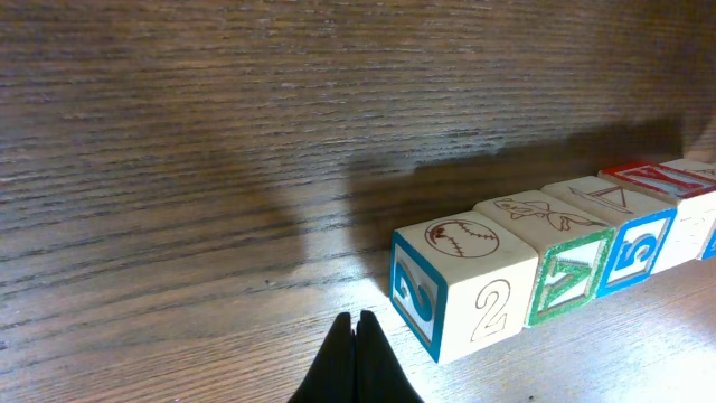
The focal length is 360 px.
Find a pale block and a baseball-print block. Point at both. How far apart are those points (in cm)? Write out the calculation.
Pale block: at (642, 216), depth ≈ 10.7 cm
Baseball-print block: at (463, 264), depth ≈ 9.1 cm
Difference in the image plane ≈ 6.0 cm
Depth difference = 10.7 - 9.1 = 1.6 cm
Distance = √(difference in the image plane² + depth difference²) = √(6.0² + 1.6²) = 6.2 cm
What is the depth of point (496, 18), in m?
0.10
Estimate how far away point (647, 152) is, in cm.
15.1
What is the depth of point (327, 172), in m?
0.10
